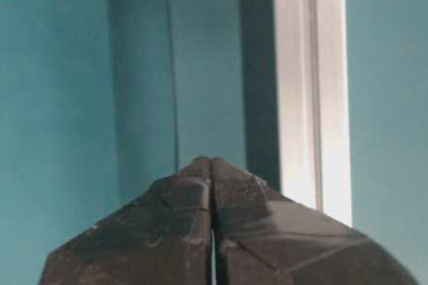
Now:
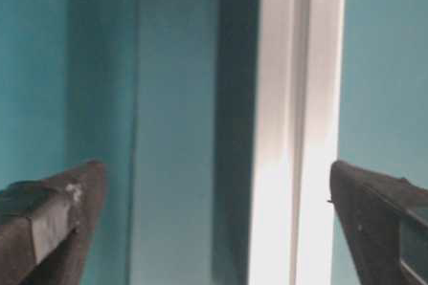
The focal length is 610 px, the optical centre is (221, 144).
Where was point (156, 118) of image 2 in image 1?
[197, 135]
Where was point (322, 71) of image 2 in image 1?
[331, 86]
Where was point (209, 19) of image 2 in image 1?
[236, 49]
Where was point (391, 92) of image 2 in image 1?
[395, 99]
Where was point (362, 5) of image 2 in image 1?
[365, 27]
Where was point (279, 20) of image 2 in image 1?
[293, 47]
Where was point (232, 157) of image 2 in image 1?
[263, 163]
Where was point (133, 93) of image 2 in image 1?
[176, 115]
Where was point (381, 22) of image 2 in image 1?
[382, 40]
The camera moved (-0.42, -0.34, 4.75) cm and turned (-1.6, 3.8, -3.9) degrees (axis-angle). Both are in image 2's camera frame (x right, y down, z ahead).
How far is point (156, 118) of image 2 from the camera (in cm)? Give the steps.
Match in image 1: (197, 135)
Lens distortion: small
Without the rotation = (197, 135) rotated by (1.6, -3.8, 3.9) degrees = (158, 115)
Disparity in y = 115 - 118 = -3 px, too small to triangulate
Estimated depth ≈ 27.0 cm
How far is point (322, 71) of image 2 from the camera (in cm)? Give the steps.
Match in image 1: (331, 86)
Lens distortion: small
Without the rotation = (331, 86) rotated by (1.6, -3.8, 3.9) degrees = (294, 76)
Disparity in x = 294 - 322 = -28 px
Pixels from centre = 294 - 221 = 73 px
Depth = (focal length · move right - pixels from centre · move ahead) / disparity = (610 · (-0.42) - 73 · 4.75) / (-28) = (-256.2 - 346.75) / (-28) = -602.95 / (-28) = 21.5 cm
